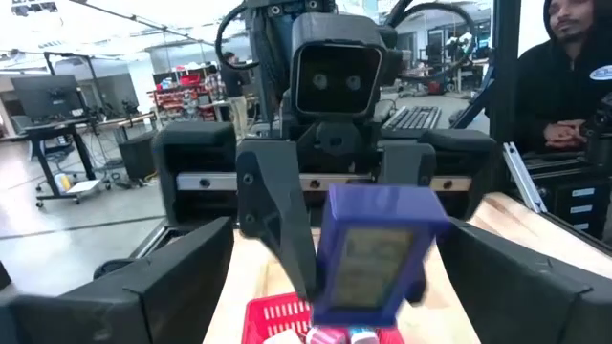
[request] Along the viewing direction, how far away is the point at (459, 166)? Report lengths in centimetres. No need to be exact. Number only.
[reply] 18
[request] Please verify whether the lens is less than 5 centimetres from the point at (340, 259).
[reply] no
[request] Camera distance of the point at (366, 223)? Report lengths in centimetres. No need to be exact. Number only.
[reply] 9
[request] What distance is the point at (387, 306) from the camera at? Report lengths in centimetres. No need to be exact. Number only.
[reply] 11
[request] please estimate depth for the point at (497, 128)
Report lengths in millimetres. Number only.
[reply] 630
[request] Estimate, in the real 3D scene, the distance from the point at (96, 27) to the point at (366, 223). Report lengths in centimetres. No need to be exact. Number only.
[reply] 553
